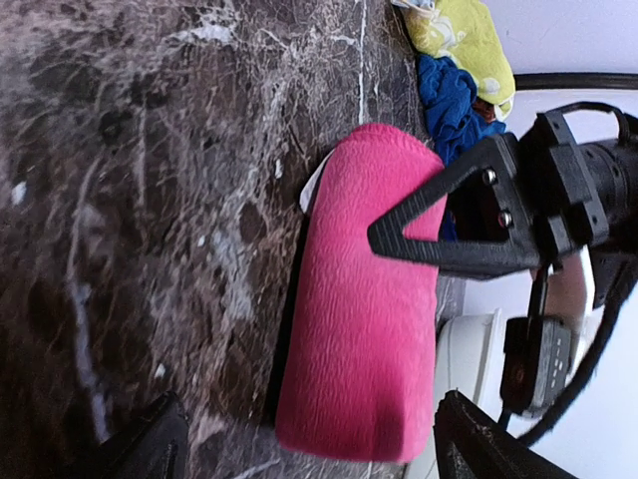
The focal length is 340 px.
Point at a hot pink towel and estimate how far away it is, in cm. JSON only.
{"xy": [355, 399], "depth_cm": 12.6}
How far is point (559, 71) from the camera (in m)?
0.577
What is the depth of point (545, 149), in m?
0.127
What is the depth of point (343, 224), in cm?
14.6
